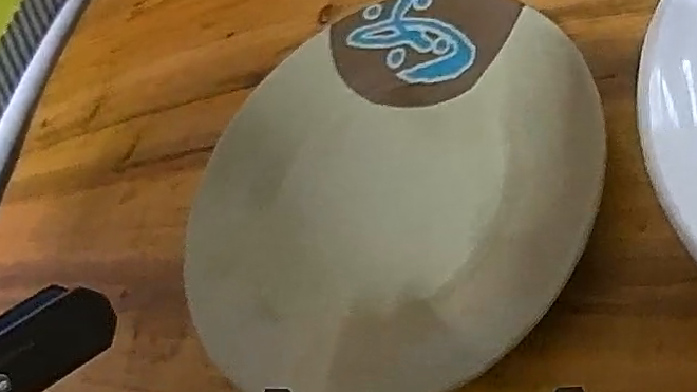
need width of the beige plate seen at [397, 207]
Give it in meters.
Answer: Maybe 0.146 meters.
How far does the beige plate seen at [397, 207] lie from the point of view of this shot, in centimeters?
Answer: 20.4 centimeters from the camera.
